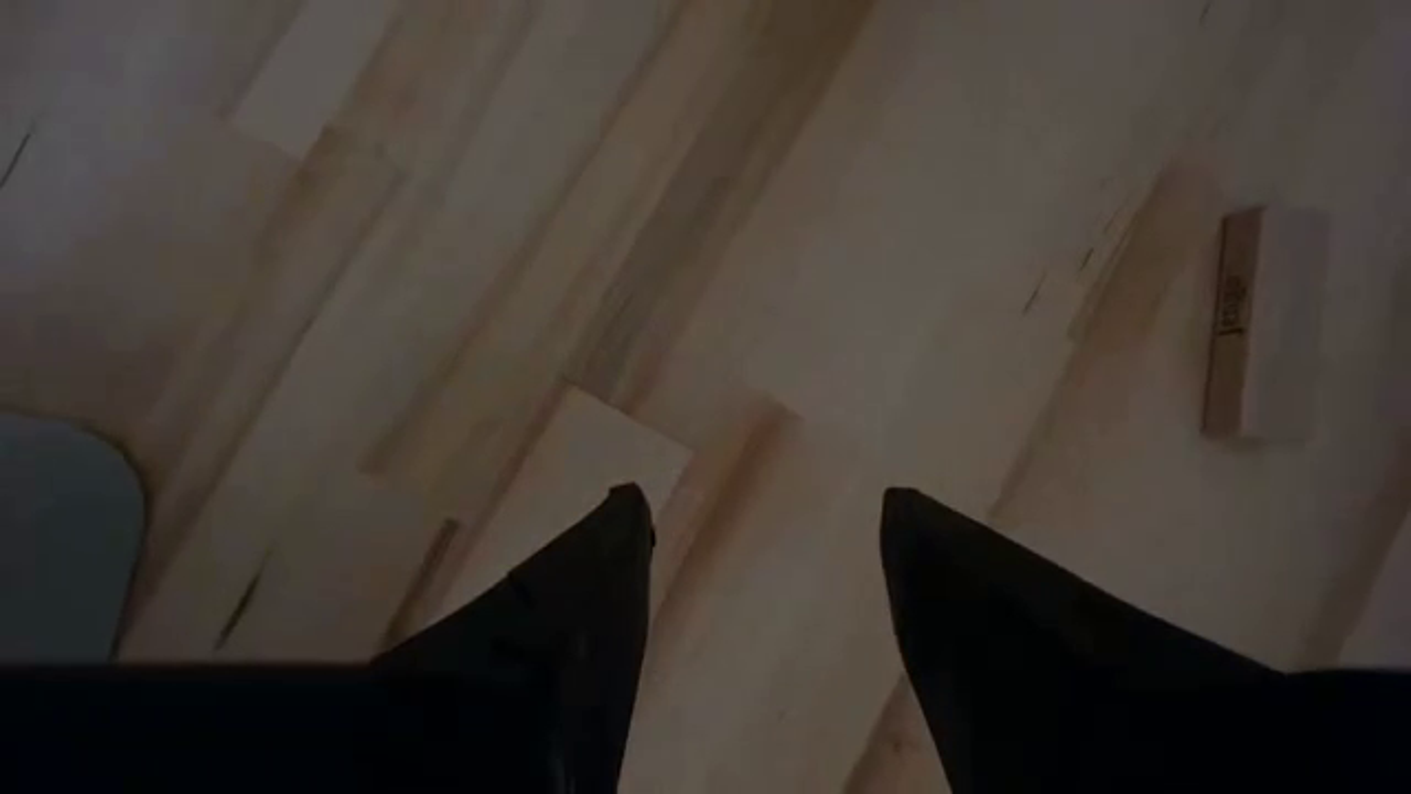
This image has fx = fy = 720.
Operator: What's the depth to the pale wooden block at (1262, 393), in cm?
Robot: around 22.6 cm
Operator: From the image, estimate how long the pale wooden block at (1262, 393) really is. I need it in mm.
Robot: around 74 mm
